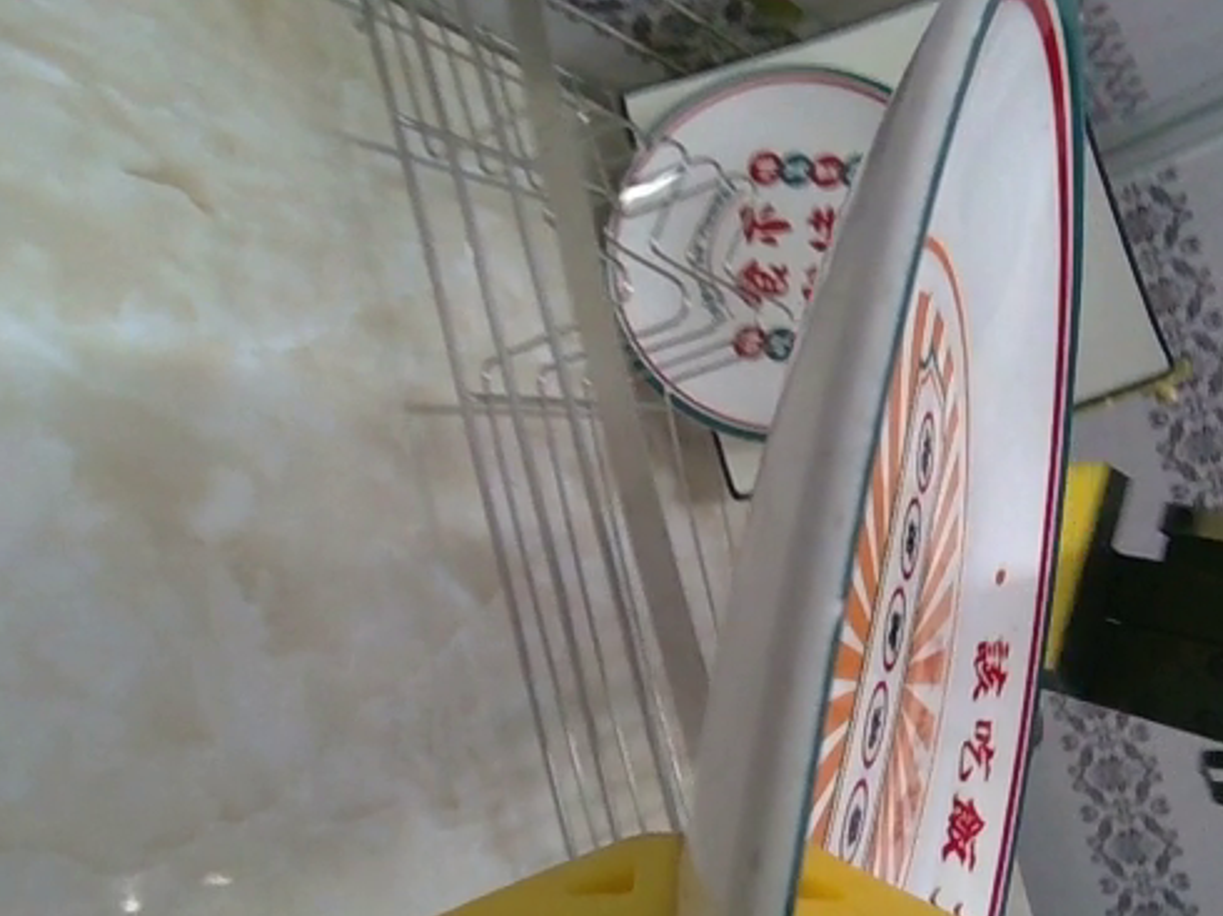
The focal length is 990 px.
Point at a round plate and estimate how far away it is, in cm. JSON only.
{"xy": [732, 198], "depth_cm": 47.2}
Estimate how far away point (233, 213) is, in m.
0.324
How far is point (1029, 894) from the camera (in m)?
0.824
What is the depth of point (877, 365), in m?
0.065
